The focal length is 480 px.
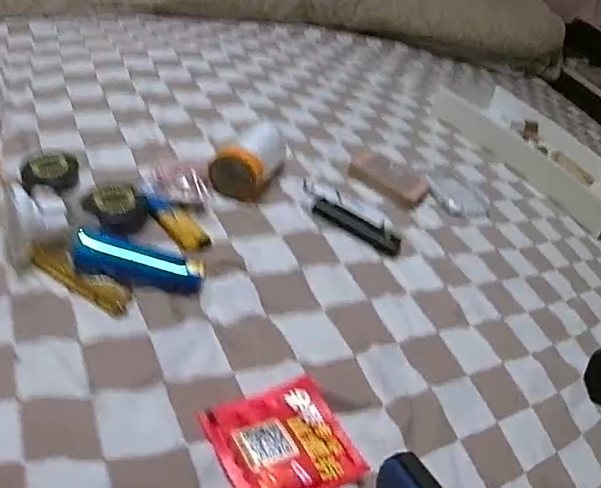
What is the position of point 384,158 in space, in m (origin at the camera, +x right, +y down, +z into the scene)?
(0.093, -0.092, 0.511)

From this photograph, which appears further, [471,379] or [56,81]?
[56,81]

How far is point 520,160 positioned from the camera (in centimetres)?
63.9

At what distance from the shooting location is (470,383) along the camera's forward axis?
29.7cm

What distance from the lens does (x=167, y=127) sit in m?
0.457

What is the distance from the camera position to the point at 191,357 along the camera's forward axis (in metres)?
0.253

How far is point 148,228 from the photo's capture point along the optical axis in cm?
33.4

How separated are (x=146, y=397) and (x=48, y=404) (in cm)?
5.1

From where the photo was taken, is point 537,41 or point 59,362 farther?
point 537,41

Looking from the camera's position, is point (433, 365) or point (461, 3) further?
point (461, 3)

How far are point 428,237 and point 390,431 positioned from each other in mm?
219

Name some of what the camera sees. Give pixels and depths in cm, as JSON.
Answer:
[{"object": "blue oblong case", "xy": [138, 262], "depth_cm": 28.2}]

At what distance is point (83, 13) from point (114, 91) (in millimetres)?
385

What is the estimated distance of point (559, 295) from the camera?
0.430 meters

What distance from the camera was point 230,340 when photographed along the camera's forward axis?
10.65 inches

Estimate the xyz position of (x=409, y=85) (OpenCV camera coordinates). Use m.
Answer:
(0.203, -0.280, 0.810)

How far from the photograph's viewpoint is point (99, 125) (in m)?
0.438

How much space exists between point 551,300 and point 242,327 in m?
0.312
